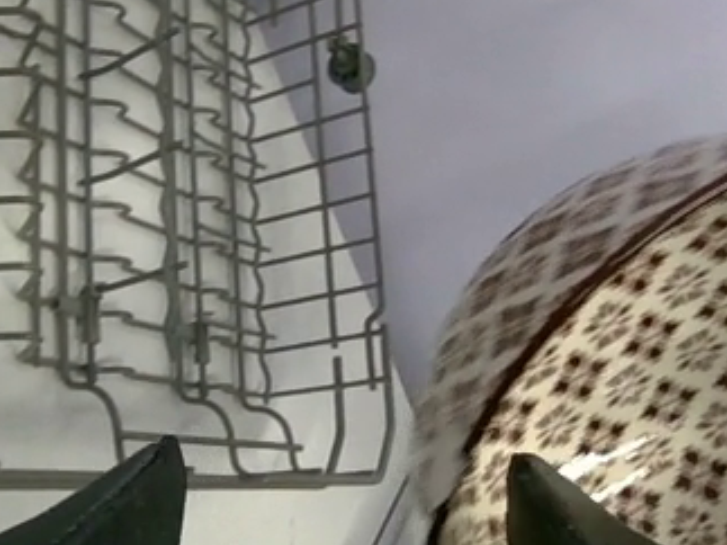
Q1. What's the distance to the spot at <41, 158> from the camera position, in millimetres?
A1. 441 millimetres

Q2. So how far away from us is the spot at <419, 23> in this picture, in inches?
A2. 26.0 inches

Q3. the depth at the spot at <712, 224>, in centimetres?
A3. 15.8 centimetres

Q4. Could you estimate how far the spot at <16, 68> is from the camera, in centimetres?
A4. 43.4 centimetres

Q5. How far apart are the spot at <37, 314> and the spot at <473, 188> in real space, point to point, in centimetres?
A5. 38.0 centimetres

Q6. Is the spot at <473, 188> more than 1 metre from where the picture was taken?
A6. no

